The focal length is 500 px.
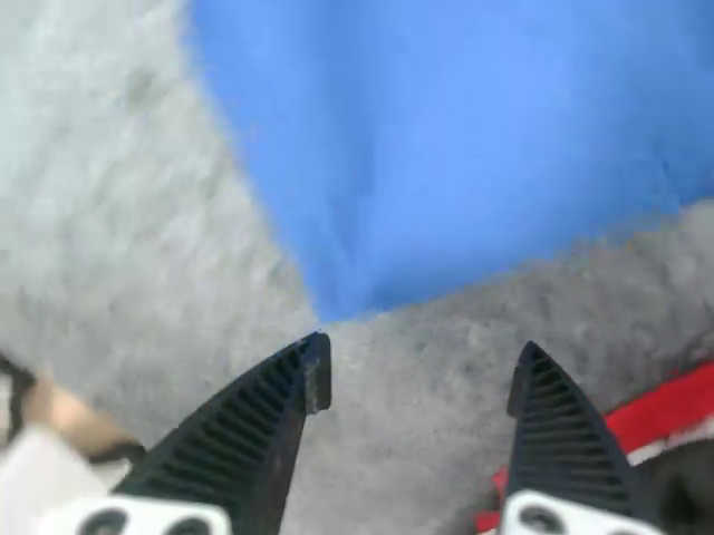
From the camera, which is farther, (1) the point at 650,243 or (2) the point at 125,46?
(1) the point at 650,243

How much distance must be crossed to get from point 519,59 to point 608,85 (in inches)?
1.01

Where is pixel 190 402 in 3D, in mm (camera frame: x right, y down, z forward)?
(-60, 46, 170)

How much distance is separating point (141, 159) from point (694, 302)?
175 mm

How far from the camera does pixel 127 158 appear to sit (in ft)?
0.450

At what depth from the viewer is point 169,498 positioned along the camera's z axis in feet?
0.253

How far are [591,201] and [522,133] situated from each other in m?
0.030

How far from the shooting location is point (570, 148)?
142 millimetres

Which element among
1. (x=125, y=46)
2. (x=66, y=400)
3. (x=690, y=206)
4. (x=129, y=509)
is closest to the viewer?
(x=129, y=509)

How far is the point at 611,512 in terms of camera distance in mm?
76

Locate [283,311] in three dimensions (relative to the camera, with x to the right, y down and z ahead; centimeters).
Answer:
(-2.7, 1.4, 15.9)

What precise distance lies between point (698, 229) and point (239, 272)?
14.1 centimetres

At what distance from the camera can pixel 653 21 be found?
130mm

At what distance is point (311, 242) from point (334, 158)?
1.02 inches

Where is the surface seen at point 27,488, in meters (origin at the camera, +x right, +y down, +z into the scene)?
(-0.092, 0.060, 0.135)

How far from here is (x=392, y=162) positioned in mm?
142

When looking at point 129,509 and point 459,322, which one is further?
point 459,322

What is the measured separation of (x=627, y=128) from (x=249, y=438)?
126 mm

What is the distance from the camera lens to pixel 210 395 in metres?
0.169

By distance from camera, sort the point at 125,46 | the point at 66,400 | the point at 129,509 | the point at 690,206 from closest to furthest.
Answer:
the point at 129,509
the point at 125,46
the point at 690,206
the point at 66,400

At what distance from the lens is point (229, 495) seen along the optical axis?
0.080 m

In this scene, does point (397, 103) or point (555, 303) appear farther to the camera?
point (555, 303)

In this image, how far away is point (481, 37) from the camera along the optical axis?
130 millimetres
